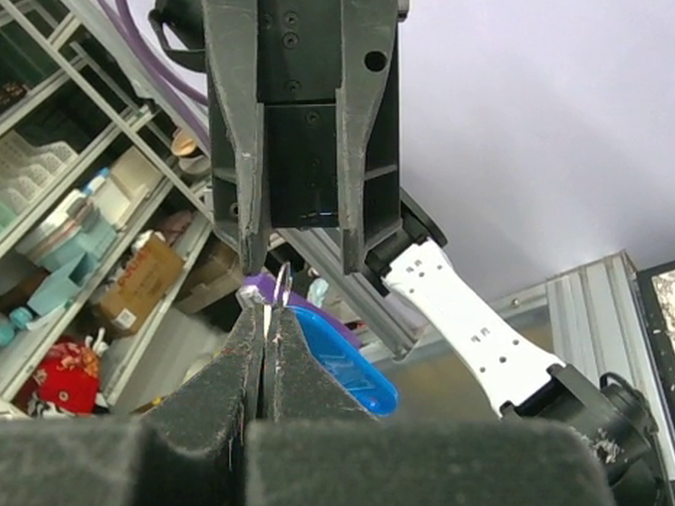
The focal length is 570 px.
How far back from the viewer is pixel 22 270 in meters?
2.238

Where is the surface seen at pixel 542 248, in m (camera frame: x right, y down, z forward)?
(0.247, -0.005, 0.710)

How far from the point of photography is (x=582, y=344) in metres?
0.634

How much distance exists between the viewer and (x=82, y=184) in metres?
2.380

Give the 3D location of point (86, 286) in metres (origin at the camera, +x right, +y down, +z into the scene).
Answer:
(-0.942, 0.125, 2.069)

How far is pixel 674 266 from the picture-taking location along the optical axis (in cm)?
65.0

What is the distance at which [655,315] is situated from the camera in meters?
0.606

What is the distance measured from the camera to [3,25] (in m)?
2.256

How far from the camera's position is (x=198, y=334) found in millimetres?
2891

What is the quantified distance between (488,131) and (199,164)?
85.65 inches

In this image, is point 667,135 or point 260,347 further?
point 667,135

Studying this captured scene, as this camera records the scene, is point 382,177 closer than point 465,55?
Yes

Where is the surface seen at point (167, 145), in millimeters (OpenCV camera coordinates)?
(-816, -516, 2676)

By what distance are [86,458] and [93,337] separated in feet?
7.466

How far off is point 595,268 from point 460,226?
0.539ft

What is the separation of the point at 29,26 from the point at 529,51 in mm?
2347

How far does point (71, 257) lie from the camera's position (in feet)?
6.885

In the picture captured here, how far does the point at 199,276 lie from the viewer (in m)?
2.739

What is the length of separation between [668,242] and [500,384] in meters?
0.347

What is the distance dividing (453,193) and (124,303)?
1.814 meters

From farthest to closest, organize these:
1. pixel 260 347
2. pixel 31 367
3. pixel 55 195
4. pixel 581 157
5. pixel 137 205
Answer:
pixel 137 205 > pixel 55 195 > pixel 31 367 > pixel 581 157 > pixel 260 347

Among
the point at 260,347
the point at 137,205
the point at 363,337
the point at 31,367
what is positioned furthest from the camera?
the point at 137,205
